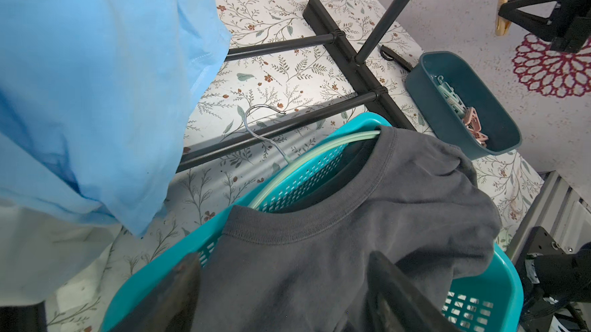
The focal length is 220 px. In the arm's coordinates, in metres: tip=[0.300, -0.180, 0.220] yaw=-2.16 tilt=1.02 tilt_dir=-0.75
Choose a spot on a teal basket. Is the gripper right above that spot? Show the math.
Teal basket: pixel (484, 299)
Where the gripper would land: (257, 270)
Error right in the image ≈ 0.270 m
Error up in the image ≈ -0.025 m
Image right, in the arm's axes = (cos(yaw), sin(yaw)) = (cos(-2.16), sin(-2.16)) = (-0.556, -0.831)
Image up, in the arm's axes = (-sin(yaw), cos(yaw)) = (0.831, -0.556)
Move = error right · image right + error up · image up = 0.270 · (-0.556, -0.831) + (-0.025) · (0.831, -0.556) = (-0.171, -0.210) m
New position = tip + move = (0.300, -0.180) + (-0.171, -0.210) = (0.129, -0.390) m
Length of the move = √((-0.171)² + (-0.210)²) = 0.271 m
Lined up (within 0.02 m)? 0.271 ≥ 0.02, so no
